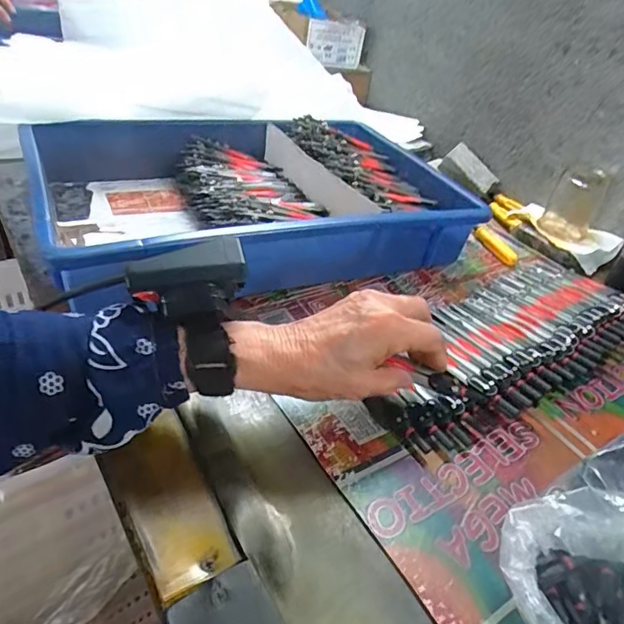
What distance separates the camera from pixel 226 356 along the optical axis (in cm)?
27.6

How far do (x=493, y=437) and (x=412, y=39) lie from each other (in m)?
0.683

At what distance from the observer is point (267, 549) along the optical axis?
0.266 meters

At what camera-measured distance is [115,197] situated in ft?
1.789

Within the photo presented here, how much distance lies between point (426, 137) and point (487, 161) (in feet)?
0.385

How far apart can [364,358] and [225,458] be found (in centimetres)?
11.2

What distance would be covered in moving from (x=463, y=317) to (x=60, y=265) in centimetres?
33.6

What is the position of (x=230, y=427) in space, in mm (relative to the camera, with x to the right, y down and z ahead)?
(-56, 80, 334)

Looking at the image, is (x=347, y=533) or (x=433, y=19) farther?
(x=433, y=19)

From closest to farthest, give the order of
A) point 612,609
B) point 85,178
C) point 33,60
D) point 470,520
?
point 612,609 → point 470,520 → point 85,178 → point 33,60

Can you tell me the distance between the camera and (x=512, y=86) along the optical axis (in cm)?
66.5

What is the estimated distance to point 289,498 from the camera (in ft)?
0.976

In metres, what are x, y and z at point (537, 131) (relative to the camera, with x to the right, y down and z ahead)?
(0.308, -0.246, 0.659)

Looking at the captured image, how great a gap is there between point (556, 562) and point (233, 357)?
213 millimetres

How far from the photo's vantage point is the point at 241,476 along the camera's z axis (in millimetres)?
303

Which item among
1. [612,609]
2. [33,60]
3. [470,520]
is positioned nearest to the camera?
[612,609]

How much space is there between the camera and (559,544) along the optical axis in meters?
0.259

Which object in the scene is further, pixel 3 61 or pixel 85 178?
pixel 3 61

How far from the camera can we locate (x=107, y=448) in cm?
29.0

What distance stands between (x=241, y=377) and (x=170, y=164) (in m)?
0.394

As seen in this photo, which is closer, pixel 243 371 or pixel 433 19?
pixel 243 371

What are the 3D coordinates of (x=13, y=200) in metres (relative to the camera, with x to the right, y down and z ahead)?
(-0.325, -0.121, 0.527)

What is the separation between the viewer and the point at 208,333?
28.0 centimetres
